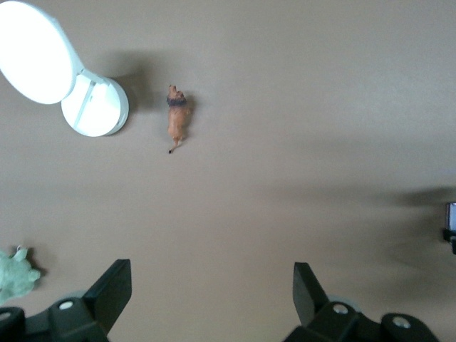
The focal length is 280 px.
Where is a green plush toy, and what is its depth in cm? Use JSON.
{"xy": [14, 275], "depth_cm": 60.4}
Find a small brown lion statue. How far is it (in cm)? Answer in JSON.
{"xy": [177, 117], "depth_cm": 49.7}
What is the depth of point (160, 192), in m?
0.579
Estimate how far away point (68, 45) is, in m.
0.331
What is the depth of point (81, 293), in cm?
64.2
